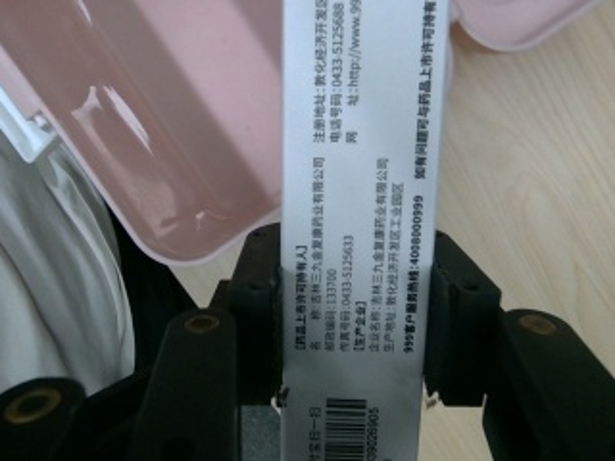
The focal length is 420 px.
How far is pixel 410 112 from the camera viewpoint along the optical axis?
7.2 centimetres

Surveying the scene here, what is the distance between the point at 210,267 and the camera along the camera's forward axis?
317mm

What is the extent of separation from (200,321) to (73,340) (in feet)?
1.059

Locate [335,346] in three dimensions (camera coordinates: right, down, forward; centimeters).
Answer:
(0.5, 2.2, 8.1)

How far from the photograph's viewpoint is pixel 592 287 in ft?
1.040

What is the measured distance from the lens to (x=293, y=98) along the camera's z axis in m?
0.074

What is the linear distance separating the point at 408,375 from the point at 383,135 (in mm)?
46

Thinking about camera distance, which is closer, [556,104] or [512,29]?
[512,29]

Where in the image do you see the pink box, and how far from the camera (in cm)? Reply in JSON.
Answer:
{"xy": [170, 125], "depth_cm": 29.9}

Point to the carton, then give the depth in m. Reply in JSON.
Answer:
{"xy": [368, 145], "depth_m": 0.074}

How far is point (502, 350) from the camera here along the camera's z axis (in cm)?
6.5

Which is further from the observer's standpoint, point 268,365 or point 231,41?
point 231,41

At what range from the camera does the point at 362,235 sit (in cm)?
7.7

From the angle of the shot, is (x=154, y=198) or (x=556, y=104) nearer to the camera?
(x=154, y=198)

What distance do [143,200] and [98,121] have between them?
0.053 m

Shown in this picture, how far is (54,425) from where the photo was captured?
0.165ft

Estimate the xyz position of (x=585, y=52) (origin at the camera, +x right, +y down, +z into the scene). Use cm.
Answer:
(19.4, -12.5, 29.0)

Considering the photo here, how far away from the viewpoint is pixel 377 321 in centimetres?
7.9

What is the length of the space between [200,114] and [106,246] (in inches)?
5.93
